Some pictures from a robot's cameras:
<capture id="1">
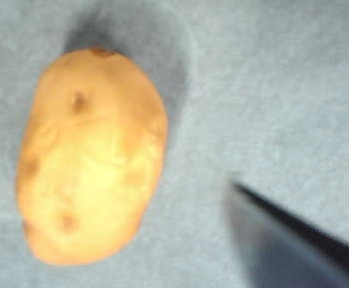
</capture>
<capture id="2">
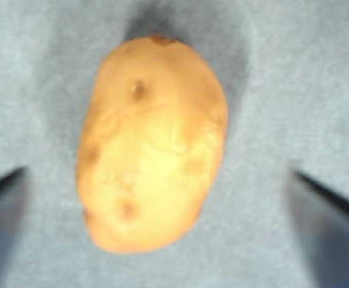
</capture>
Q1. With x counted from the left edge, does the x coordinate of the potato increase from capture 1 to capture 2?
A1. yes

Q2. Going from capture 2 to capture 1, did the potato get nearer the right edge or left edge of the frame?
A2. left edge

